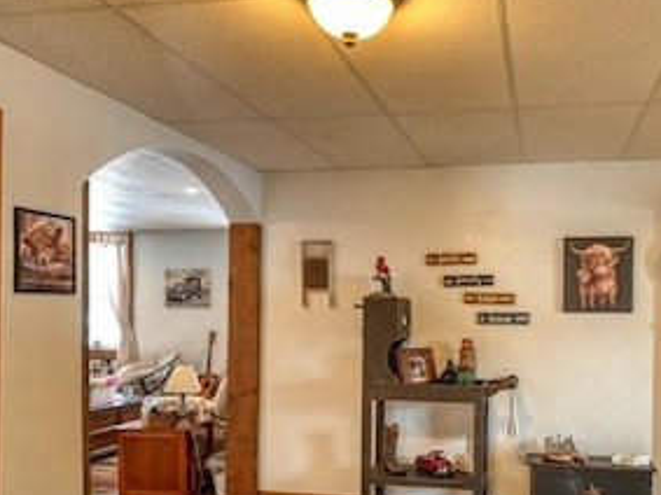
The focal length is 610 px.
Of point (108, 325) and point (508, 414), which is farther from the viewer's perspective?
point (108, 325)

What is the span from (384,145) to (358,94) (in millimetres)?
918

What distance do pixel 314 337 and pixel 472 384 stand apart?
4.22 feet

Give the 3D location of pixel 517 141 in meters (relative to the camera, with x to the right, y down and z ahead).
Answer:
(1.14, -0.63, 3.64)

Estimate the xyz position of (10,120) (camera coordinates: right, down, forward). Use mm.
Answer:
(-1218, -477, 2698)

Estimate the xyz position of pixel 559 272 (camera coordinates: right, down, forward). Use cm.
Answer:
(157, 17, 400)

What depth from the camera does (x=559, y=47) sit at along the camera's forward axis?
235 cm

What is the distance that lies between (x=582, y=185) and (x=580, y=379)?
1315 mm

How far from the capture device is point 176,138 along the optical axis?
3.74m

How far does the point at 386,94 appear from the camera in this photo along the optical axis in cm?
300

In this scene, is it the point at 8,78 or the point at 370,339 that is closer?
the point at 8,78

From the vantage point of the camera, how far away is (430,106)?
10.2ft

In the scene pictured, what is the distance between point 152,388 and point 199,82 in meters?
5.46

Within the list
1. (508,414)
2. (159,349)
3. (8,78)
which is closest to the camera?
(8,78)

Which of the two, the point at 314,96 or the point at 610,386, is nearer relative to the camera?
the point at 314,96

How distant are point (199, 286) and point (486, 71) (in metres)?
6.14

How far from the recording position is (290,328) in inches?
181

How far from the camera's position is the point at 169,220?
24.8 ft

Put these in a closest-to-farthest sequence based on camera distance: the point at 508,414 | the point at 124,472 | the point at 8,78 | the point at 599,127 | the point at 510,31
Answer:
the point at 510,31 → the point at 8,78 → the point at 599,127 → the point at 508,414 → the point at 124,472

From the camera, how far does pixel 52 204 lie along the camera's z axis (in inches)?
112

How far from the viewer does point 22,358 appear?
8.66 ft

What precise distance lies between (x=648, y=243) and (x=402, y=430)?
212cm

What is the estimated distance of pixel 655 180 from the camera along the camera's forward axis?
385 cm
